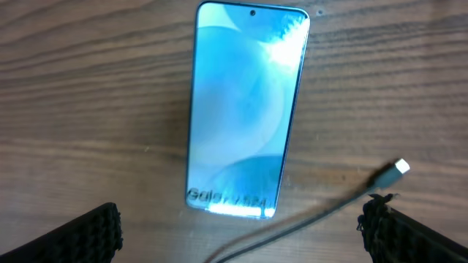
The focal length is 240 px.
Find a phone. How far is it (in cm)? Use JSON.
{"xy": [251, 36], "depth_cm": 15.6}
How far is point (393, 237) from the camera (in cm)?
7.8
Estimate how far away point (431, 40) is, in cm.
15.9
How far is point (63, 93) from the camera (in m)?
0.184
